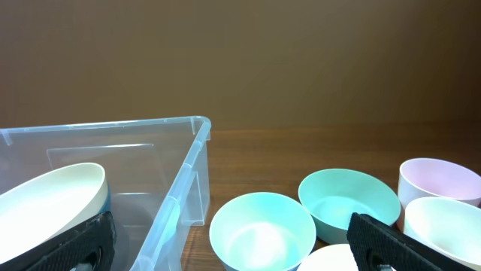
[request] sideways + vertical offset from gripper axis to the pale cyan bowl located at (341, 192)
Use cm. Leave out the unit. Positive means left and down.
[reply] [-15, 16]
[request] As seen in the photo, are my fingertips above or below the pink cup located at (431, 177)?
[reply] below
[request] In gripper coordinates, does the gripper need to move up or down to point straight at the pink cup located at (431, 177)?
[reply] down
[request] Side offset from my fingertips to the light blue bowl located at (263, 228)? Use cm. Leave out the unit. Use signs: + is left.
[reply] -3
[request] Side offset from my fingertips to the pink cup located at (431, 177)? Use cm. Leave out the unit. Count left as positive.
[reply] -24
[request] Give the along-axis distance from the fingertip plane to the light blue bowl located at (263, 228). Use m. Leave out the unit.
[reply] 0.17
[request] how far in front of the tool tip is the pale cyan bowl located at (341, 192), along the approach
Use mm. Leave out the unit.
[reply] 226
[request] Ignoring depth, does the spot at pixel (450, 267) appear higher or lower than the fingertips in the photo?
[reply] lower
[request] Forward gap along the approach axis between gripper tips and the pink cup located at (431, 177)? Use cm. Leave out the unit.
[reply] 19
